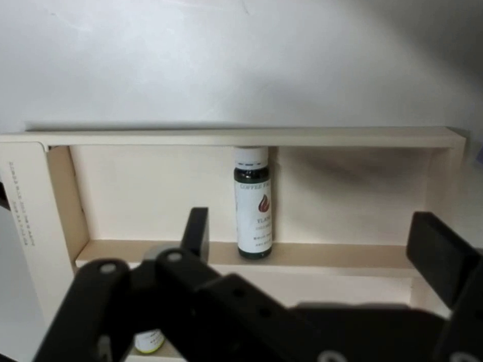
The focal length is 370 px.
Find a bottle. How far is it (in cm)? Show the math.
Location: (251, 176)
Edges: (235, 203), (271, 202)
Size in pixels = √((271 - 235)² + (203 - 202)²) = 36 px
True size ≈ 2.3 cm
Distance from the camera = focal length · true size / size in pixels = 370 · 2.3 / 36 = 23.6 cm
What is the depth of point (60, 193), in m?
0.252
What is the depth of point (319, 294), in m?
0.281
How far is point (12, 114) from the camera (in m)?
0.259
